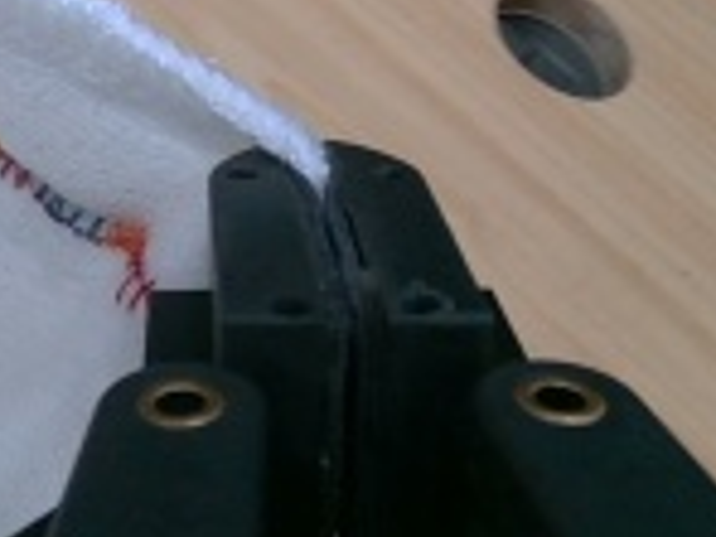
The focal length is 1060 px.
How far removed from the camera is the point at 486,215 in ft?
0.990

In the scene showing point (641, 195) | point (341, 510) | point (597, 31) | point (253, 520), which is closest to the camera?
point (253, 520)

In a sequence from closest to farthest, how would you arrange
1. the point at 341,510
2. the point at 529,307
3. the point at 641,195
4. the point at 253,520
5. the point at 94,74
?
the point at 253,520 → the point at 341,510 → the point at 94,74 → the point at 529,307 → the point at 641,195

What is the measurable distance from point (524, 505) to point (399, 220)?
34 millimetres

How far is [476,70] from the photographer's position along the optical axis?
32.8 centimetres

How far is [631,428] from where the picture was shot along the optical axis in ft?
0.230

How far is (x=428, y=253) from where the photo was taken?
0.290 feet

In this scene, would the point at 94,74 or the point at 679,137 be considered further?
the point at 679,137

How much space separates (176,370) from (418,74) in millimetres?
256

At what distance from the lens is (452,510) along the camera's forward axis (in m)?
0.082

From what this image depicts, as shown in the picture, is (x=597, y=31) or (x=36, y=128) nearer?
(x=36, y=128)

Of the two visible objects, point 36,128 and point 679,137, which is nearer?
point 36,128

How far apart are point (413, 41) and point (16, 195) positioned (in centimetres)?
20.1

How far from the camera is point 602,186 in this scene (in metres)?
0.325

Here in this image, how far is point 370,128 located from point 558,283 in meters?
0.067

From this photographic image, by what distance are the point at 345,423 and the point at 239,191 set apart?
26 mm

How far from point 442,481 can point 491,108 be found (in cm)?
25.1

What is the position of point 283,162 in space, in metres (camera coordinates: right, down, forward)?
(-0.008, -0.011, 0.109)

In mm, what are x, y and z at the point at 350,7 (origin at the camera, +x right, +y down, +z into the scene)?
(-3, -81, 321)

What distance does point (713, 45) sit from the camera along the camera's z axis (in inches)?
14.99

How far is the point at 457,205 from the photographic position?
0.299m

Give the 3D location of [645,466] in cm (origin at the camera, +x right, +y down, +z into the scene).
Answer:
(1.7, 1.1, 6.7)

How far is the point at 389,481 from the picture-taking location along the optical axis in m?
0.083
